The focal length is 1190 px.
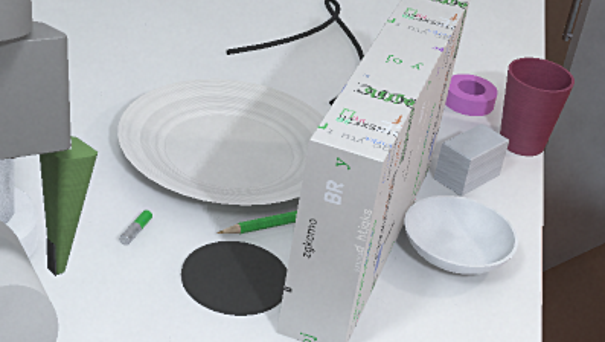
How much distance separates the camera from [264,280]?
3.369 feet

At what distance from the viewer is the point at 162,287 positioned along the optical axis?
100.7cm

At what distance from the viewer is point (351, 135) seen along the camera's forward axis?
88.3 cm

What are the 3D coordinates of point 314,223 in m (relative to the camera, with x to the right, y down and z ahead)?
(0.009, 0.040, 0.909)

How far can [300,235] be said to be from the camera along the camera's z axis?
0.92 meters

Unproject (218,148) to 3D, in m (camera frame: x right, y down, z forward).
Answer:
(-0.083, -0.022, 1.181)

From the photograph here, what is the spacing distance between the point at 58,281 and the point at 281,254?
199 mm

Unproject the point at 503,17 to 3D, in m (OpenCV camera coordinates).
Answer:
(0.258, -0.197, 1.523)

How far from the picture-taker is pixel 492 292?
3.488ft

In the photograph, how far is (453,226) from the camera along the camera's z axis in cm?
112.6

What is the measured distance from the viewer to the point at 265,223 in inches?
42.76

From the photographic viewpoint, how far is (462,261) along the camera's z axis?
1087 millimetres

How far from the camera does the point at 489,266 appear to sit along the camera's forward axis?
104.9 cm
